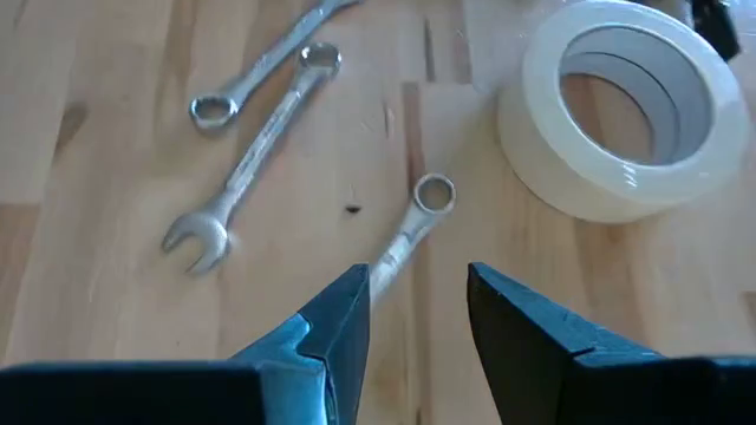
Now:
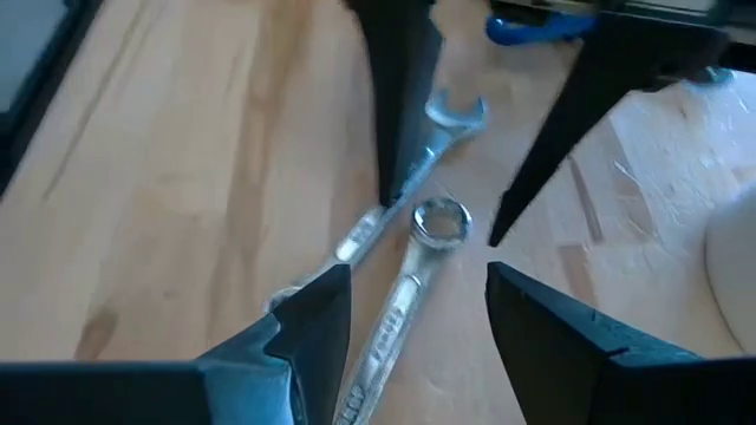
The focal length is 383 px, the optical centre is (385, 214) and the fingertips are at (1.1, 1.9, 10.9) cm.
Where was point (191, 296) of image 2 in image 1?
[141, 100]
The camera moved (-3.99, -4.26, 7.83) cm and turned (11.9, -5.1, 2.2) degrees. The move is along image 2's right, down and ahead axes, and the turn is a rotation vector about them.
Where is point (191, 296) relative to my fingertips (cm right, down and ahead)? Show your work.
Same point in image 1: (141, 100)
Lens distortion: small
With the camera's turn undone = (141, 100) rotated by (-11.9, 5.1, -2.2) degrees = (192, 194)
Shift in y = 194 - 296 = -102 px
Pixels from centre = 194 - 214 = -20 px
Depth = (focal length * move down - pixels from centre * move ahead) / shift = (383 * (-4.26) - (-20) * 7.83) / (-102) = (-1631.58 - (-156.6)) / (-102) = -1474.98 / (-102) = 14.5 cm
Right of the camera = (x - centre x) * depth / focal length = (191 - 385) * 14.5 / 383 = -7.3 cm
Down from the camera = (y - centre y) * depth / focal length = (296 - 214) * 14.5 / 383 = 3.1 cm
Offset = (right, down, depth) - fingertips = (-7.3, 3.1, 14.5) - (1.1, 1.9, 10.9) = (-8.4, 1.2, 3.6) cm
Between the fingers? no
